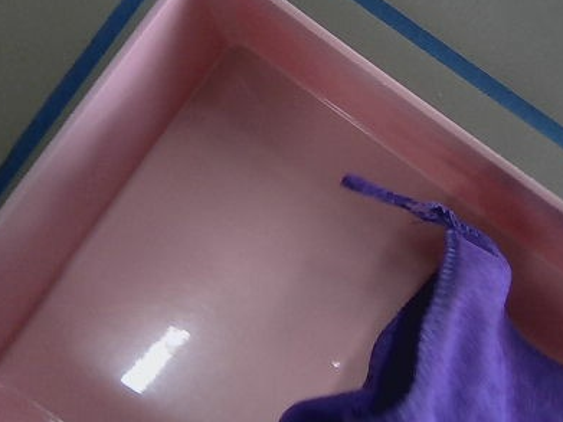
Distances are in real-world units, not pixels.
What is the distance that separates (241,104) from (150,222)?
81mm

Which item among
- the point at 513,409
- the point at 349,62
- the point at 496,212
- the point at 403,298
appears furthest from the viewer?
the point at 403,298

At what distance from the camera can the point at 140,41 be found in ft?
0.89

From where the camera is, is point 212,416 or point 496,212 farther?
point 212,416

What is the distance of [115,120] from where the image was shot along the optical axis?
30.2cm

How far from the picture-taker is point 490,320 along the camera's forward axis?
282 millimetres

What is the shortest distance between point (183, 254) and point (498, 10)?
22.5cm

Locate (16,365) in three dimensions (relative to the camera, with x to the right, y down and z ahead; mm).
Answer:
(-139, 81, 376)

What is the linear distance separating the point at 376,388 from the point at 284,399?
0.15 metres

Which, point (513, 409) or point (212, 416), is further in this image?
point (212, 416)

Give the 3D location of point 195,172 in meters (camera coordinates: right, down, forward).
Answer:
(-0.047, -0.022, 0.372)

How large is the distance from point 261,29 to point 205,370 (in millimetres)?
184

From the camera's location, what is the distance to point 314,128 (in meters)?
0.37

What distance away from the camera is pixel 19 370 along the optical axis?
0.38 meters

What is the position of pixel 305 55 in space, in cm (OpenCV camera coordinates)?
(1.1, -7.3, 31.1)

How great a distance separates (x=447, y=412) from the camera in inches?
9.69

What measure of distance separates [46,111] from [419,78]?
0.679ft

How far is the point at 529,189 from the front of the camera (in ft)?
0.88

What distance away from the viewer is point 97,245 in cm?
37.4

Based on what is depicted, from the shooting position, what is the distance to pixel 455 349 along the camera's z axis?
0.852ft

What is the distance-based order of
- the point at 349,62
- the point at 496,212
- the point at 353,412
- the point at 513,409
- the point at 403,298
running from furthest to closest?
the point at 403,298
the point at 496,212
the point at 513,409
the point at 349,62
the point at 353,412

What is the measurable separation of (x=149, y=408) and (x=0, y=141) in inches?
6.49

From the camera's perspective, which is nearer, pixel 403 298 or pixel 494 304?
pixel 494 304
